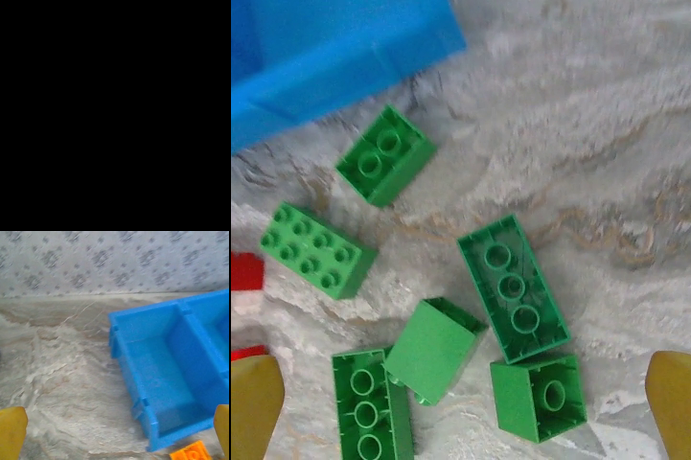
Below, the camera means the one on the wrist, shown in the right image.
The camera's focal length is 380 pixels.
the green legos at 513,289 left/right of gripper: right
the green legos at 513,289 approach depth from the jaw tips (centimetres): 9.3
